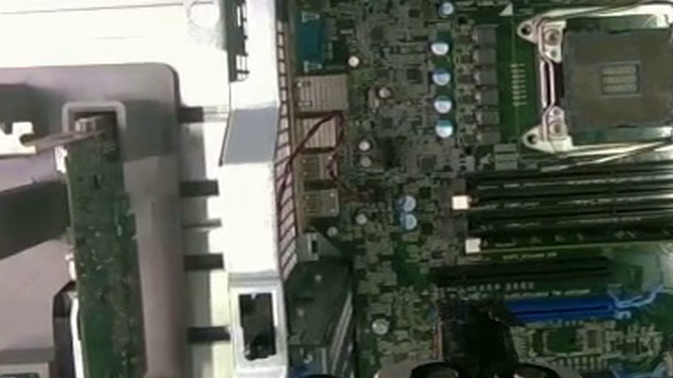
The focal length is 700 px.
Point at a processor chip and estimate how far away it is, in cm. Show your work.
Position in the image: (622, 73)
Opposite edges: (619, 33), (621, 127)
Span in the image = sqrt((621 - 619)^2 + (127 - 33)^2) = 94 px
Real span: about 4.8 cm
Depth = focal length * real span / span in the image = 700 * 4.8 / 94 = 35.7 cm
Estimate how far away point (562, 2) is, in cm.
35.7
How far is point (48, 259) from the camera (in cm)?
36.9
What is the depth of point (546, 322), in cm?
36.3
